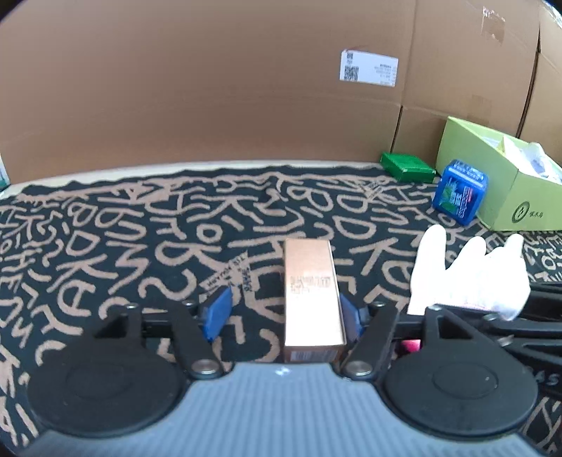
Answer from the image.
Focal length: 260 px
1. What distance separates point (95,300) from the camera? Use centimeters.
approx. 14.1 cm
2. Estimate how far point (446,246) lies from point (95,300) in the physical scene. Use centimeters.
approx. 29.6 cm
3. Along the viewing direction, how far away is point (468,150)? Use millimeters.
approx. 281 mm
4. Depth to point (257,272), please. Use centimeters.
approx. 17.9 cm
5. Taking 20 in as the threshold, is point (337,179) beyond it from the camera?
no
